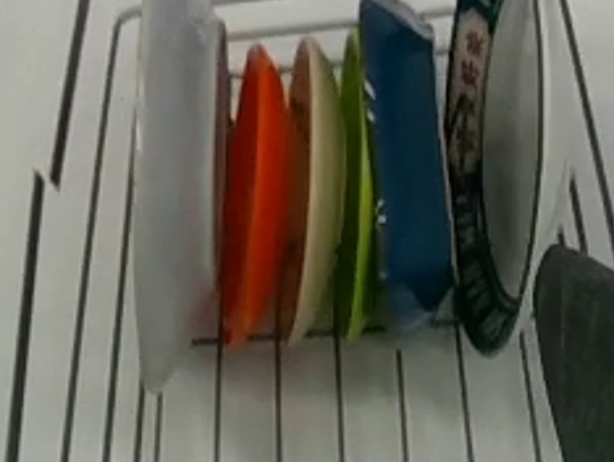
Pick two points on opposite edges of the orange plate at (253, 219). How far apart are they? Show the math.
Real size ≈ 12.5 cm
Opposite edges: (246, 338), (265, 50)
Size in pixels = √((265 − 246)² + (338 − 50)²) = 289 px
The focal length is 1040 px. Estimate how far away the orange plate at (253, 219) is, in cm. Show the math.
Depth = focal length × real size ÷ size in pixels = 1040 × 12.5 ÷ 289 = 45.0 cm
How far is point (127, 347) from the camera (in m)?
0.555
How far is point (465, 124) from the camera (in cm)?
52.1
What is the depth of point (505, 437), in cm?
48.9
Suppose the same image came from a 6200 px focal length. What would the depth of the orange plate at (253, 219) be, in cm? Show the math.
Depth = focal length × real size ÷ size in pixels = 6200 × 12.5 ÷ 289 = 268.2 cm
